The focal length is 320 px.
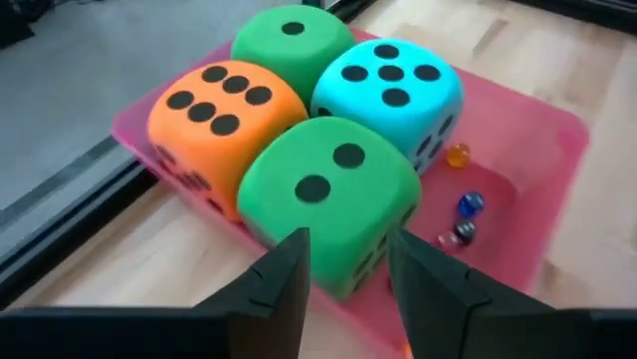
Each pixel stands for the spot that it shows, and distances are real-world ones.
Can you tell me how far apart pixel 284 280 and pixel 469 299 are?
37 millimetres

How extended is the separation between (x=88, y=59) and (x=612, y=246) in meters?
2.353

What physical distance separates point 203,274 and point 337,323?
0.096 m

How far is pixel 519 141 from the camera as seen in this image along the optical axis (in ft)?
0.750

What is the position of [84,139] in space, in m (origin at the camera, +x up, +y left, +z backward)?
(0.203, 1.101, -1.482)

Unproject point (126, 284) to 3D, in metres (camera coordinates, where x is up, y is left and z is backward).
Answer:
(-0.069, 0.132, -0.218)

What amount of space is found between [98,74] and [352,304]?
209.8 cm

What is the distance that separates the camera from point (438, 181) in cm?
25.4

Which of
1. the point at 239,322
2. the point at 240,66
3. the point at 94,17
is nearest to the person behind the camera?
the point at 239,322

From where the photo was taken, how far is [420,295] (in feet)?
0.262

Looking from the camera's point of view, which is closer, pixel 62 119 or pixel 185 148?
pixel 185 148

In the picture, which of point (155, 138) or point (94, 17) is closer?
point (155, 138)

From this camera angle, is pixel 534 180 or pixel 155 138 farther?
pixel 534 180

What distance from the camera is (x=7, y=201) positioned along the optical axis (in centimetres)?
129.3

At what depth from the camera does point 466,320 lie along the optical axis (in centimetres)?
6.0

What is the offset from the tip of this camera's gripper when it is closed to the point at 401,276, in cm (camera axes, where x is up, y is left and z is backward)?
(-0.8, -1.3, 1.7)

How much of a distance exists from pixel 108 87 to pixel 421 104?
1965 millimetres

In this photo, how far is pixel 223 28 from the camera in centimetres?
196.4

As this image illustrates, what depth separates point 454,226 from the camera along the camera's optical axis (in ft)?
0.734

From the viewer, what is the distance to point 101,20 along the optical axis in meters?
2.067

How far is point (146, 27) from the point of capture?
6.591 ft

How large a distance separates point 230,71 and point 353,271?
148 millimetres

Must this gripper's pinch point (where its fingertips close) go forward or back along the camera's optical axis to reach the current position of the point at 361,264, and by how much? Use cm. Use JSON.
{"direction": "forward", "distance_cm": 5.2}

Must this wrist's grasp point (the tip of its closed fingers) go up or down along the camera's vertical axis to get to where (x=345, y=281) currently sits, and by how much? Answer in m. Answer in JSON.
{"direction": "down", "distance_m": 0.029}

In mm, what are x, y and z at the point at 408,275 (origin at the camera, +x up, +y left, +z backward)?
(-25, -24, -87)

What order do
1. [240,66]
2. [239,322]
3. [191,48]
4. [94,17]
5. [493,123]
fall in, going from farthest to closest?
[94,17], [191,48], [493,123], [240,66], [239,322]

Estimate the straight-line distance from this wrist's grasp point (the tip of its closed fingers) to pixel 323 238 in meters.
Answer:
0.037
